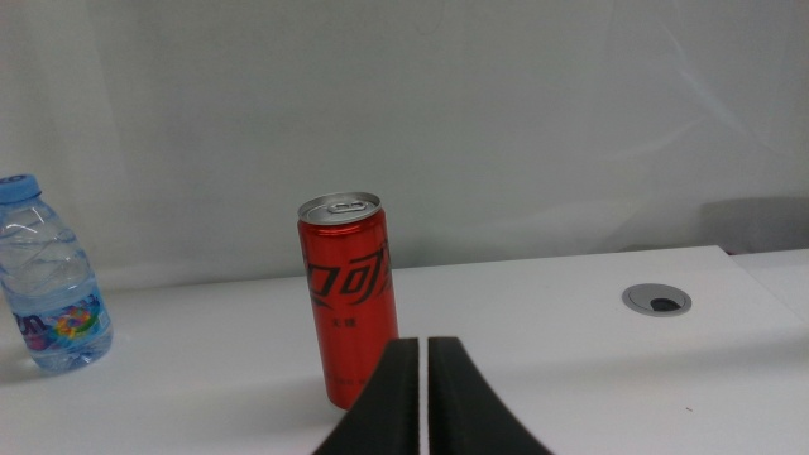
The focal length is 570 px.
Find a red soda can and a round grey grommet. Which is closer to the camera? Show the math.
Red soda can: pixel (341, 223), depth ≈ 34.0 cm
Round grey grommet: pixel (652, 298), depth ≈ 50.1 cm
Compare the depths: 34.0 < 50.1
Answer: red soda can
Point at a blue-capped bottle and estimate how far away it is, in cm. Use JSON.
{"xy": [52, 292], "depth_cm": 45.5}
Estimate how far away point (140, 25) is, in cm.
52.0
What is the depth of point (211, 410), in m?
0.416
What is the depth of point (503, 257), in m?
0.634
